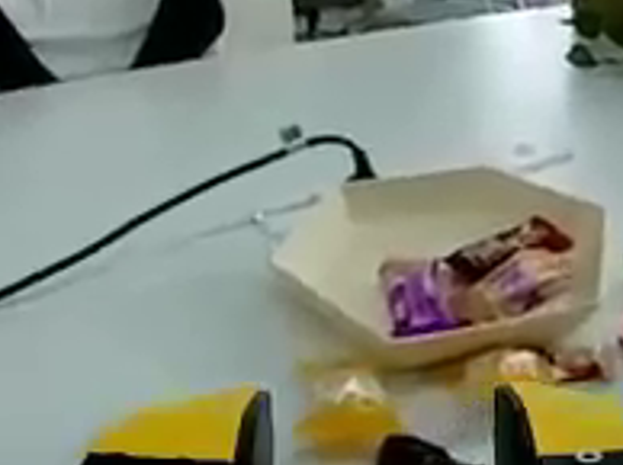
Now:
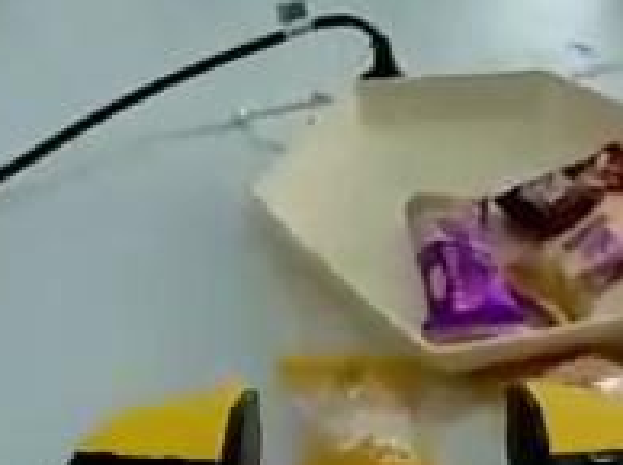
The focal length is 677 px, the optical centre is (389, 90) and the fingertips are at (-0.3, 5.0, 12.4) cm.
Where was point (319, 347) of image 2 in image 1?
[322, 359]
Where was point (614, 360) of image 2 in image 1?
[524, 352]
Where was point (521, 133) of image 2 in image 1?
[469, 214]
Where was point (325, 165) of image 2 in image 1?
[323, 241]
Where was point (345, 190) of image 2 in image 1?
[338, 258]
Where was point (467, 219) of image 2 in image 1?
[422, 271]
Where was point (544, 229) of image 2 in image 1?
[476, 275]
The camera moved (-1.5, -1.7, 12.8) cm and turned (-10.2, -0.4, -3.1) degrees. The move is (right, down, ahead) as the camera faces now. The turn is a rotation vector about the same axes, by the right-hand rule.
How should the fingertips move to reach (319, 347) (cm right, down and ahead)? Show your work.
In image 1: (322, 359)
Lens distortion: noticeable, but triangulation still works here
Corrected for the turn = (322, 359) rotated by (10.2, 0.4, 3.1) degrees = (320, 224)
Shift in y = 224 - 347 = -123 px
Pixels from centre = 224 - 90 = 134 px
Depth = (focal length · move down - pixels from centre · move ahead) / shift = (677 · (-1.7) - 134 · 12.8) / (-123) = (-1150.9 - 1715.2) / (-123) = -2866.1 / (-123) = 23.3 cm
Right of the camera ≈ -2.6 cm
Down from the camera ≈ 9.4 cm
From the fingertips = (right, down, depth) - fingertips = (-2.6, 9.4, 23.3) - (-0.3, 5.0, 12.4) = (-2.3, 4.4, 10.9) cm
Is that point where the fingertips would close? no
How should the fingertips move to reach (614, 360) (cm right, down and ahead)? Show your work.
In image 1: (524, 352)
Lens distortion: noticeable, but triangulation still works here
Corrected for the turn = (524, 352) rotated by (10.2, 0.4, 3.1) degrees = (511, 228)
Shift in y = 228 - 360 = -132 px
Pixels from centre = 228 - 90 = 138 px
Depth = (focal length · move down - pixels from centre · move ahead) / shift = (677 · (-1.7) - 138 · 12.8) / (-132) = (-1150.9 - 1766.4) / (-132) = -2917.3 / (-132) = 22.1 cm
Right of the camera ≈ 8.1 cm
Down from the camera ≈ 9.8 cm
From the fingertips = (right, down, depth) - fingertips = (8.1, 9.8, 22.1) - (-0.3, 5.0, 12.4) = (8.4, 4.8, 9.7) cm
Is that point where the fingertips would close? no
